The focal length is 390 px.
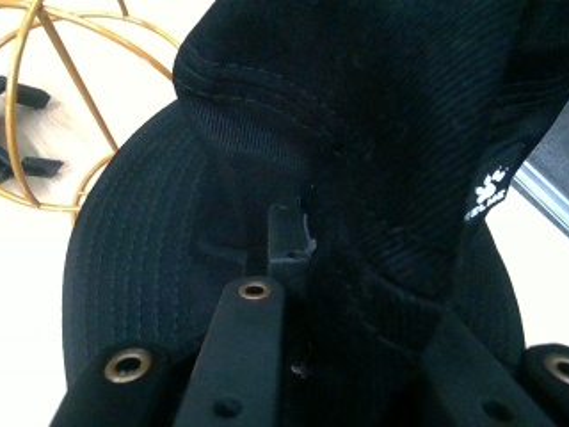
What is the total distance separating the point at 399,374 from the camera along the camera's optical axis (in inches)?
2.40

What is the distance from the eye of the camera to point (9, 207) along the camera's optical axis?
403 mm

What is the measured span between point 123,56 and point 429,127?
0.533 m

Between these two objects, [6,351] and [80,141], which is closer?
[6,351]

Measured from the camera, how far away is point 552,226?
0.472m

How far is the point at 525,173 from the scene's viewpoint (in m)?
1.247

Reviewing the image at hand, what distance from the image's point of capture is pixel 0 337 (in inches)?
14.06

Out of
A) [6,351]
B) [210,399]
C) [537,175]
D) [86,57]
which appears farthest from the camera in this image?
[537,175]

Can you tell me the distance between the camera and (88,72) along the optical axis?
0.478 meters

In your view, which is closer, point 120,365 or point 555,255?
point 120,365

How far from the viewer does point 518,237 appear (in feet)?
1.515

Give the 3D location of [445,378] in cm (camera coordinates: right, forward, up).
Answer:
(2.4, 5.8, -2.4)

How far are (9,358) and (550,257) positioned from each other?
1.919ft

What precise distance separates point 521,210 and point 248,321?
19.75 inches

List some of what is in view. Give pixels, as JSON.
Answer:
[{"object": "hat", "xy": [390, 107]}]

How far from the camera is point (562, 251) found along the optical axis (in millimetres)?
463

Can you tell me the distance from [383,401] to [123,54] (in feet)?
1.781

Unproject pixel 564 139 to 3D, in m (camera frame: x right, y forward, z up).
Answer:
(0.930, 1.319, 0.246)
